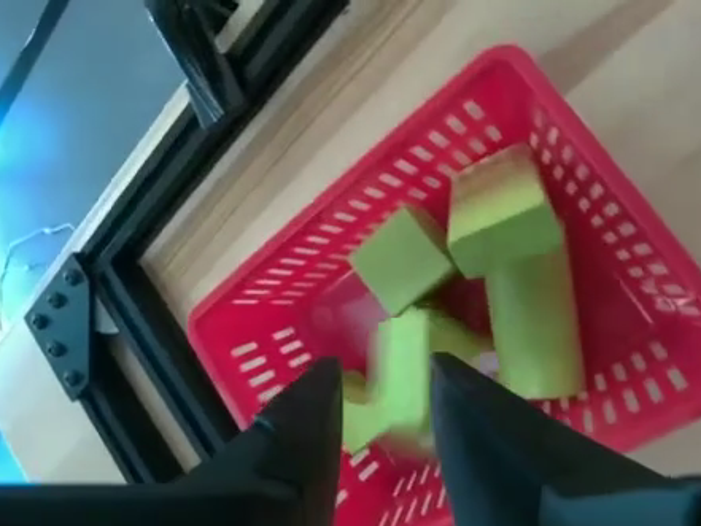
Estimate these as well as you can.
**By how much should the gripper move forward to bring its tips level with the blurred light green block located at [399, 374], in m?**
0.063

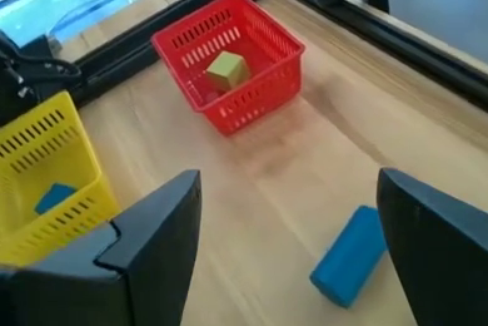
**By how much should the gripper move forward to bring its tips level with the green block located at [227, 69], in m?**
0.313

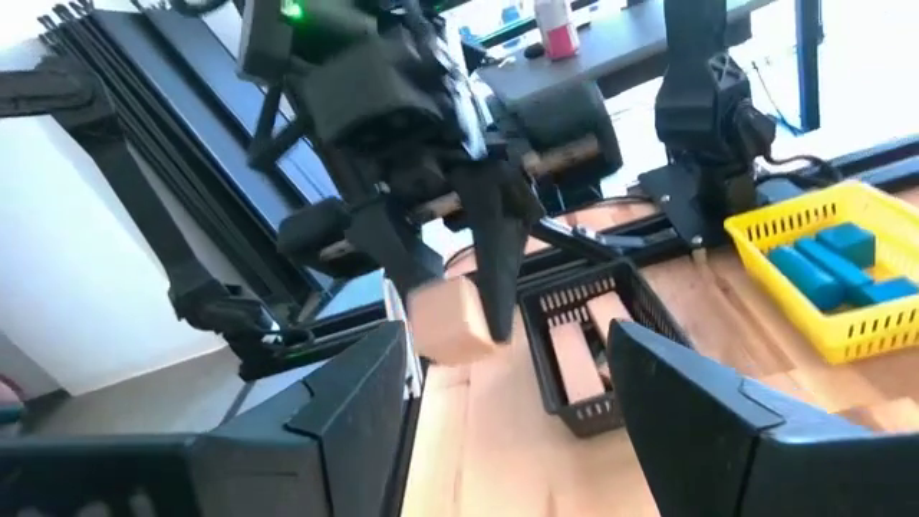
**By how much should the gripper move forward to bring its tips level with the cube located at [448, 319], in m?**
0.083

